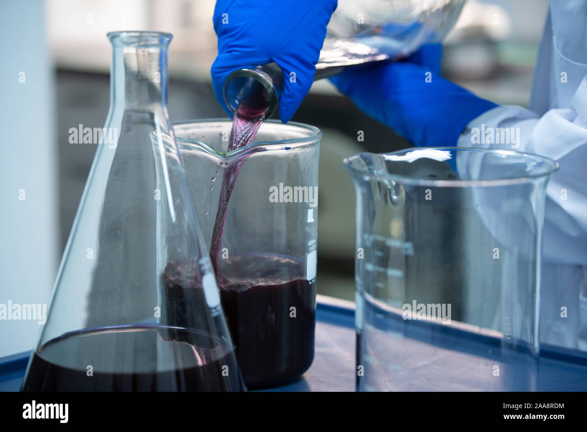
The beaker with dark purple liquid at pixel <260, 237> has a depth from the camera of 58.6cm.
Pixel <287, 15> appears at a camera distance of 70.8cm.
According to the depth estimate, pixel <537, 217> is 48.7cm from the camera.
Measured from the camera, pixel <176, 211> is 50.1cm away.
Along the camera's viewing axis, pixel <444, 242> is 48.2cm out.
